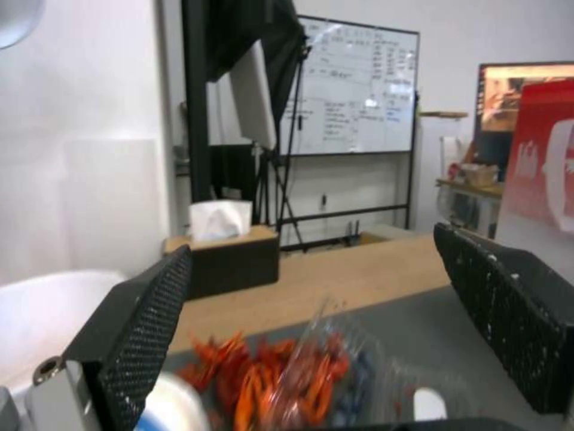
viewer distance to the shells at (263, 378) (cm) ... 34
the spot at (392, 118) vs the spot at (14, 378) farther ... spot at (392, 118)
the spot at (142, 259) depth from viewpoint (cm) ... 58
depth to the spot at (275, 250) (cm) ... 60
the spot at (57, 142) distance from the shells at (263, 378) (cm) ... 50
lens-to-spot at (323, 239) distance (cm) ... 299
